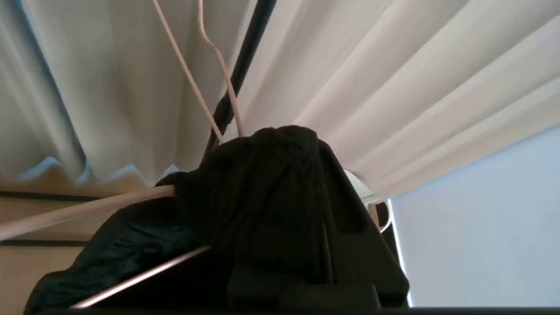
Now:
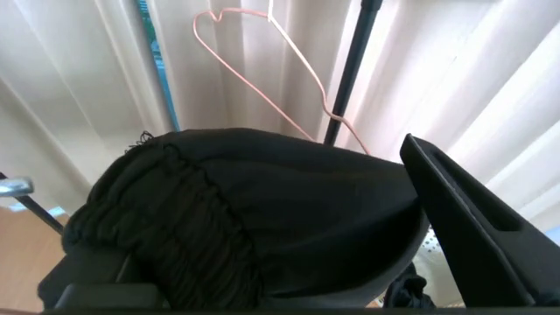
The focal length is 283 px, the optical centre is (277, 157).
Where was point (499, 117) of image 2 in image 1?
[407, 81]
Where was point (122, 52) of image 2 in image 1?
out of view
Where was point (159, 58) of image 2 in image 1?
out of view
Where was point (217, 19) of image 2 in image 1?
out of view
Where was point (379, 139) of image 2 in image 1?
[295, 85]
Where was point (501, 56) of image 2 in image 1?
[426, 16]
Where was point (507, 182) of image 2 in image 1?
[397, 144]
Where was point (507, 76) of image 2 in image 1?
[425, 40]
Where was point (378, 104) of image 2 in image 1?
[300, 45]
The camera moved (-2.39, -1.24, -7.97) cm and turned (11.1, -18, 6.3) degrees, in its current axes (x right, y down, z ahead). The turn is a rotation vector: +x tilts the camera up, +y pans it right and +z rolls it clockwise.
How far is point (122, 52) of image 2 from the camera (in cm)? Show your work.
Same point in image 1: out of view, so can't triangulate
Depth by eye ≈ 59.6 cm
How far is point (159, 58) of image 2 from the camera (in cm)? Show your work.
Same point in image 1: out of view, so can't triangulate
Depth by eye ≈ 60.0 cm
